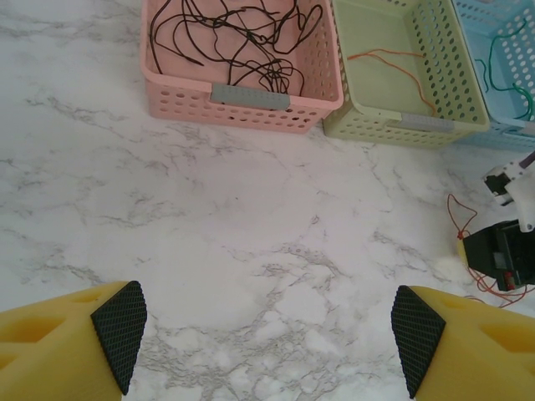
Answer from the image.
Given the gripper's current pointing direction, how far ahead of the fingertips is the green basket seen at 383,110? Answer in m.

0.304 metres

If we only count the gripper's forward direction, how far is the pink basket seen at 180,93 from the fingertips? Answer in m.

0.261 metres

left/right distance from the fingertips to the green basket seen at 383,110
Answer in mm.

126 millimetres to the right

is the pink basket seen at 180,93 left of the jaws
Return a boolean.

true

